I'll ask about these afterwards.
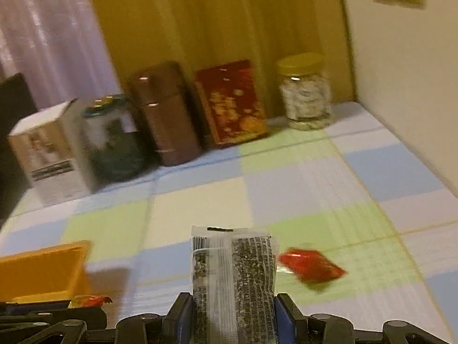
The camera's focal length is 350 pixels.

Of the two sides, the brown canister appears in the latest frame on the left.
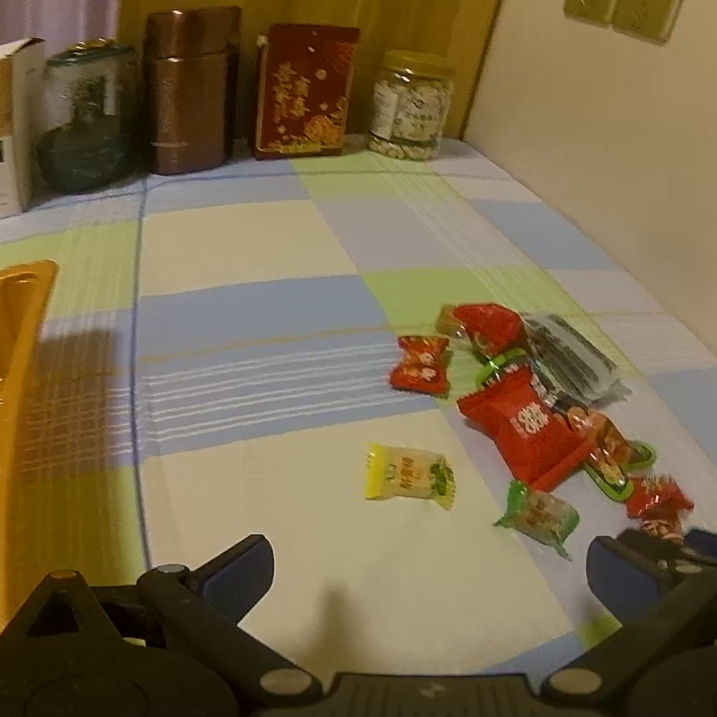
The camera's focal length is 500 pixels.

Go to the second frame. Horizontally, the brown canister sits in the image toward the left.
